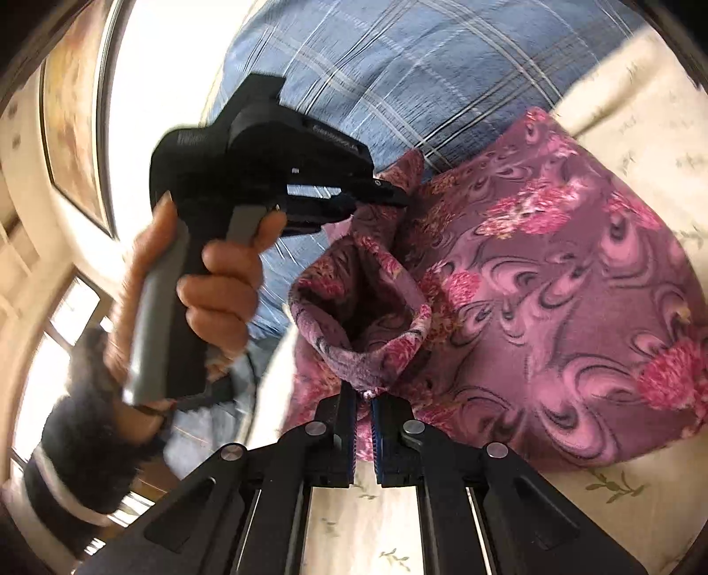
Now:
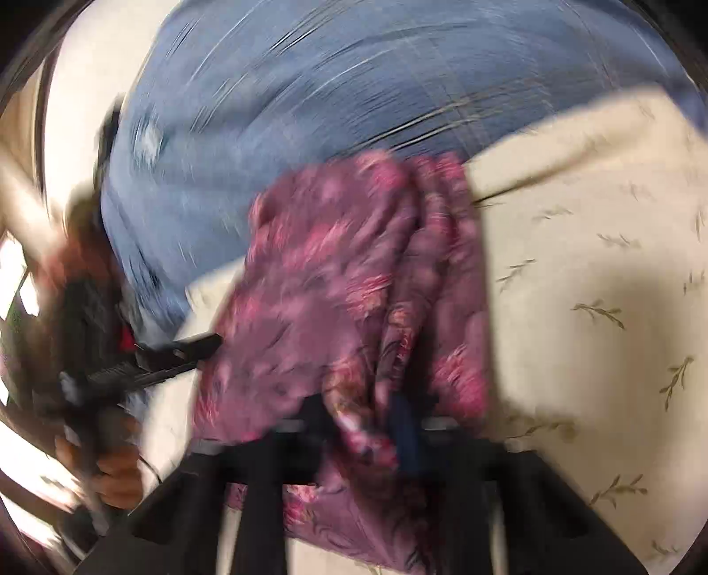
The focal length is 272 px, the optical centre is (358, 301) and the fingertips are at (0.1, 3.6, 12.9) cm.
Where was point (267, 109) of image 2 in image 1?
[363, 98]
